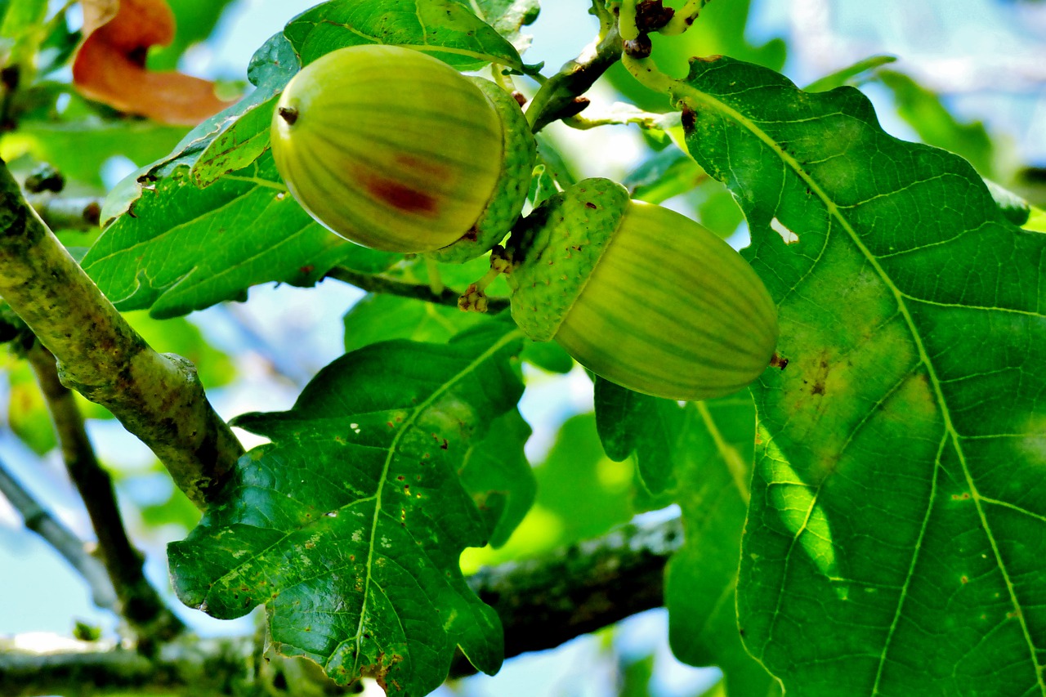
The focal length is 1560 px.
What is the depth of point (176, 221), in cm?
18.2
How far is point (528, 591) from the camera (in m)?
0.227
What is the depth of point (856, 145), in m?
0.167
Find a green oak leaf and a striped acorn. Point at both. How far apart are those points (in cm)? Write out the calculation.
Green oak leaf: at (363, 514), depth ≈ 17.1 cm
Striped acorn: at (641, 294), depth ≈ 15.8 cm
Gap in the image plane ≈ 3.8 cm
Depth gap = 17.1 − 15.8 = 1.3 cm
Distance = √(gap in the image plane² + depth gap²) = √(3.8² + 1.3²) = 4.0 cm
